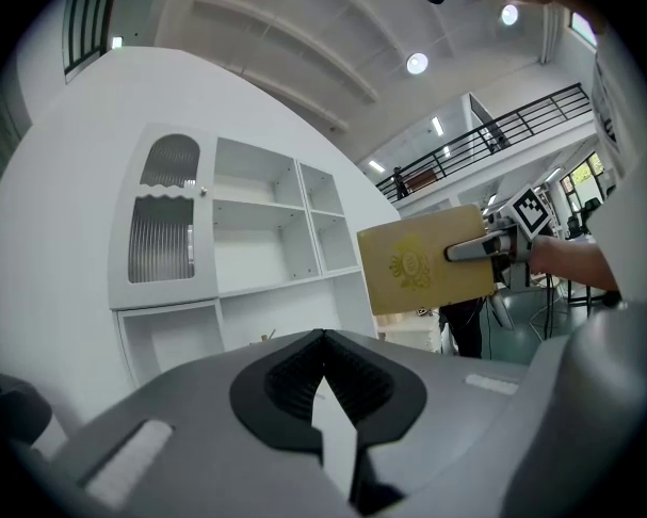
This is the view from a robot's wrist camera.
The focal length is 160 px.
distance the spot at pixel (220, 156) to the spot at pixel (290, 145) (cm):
71.2
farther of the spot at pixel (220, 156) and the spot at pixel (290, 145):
spot at pixel (290, 145)
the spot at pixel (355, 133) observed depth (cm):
407.3
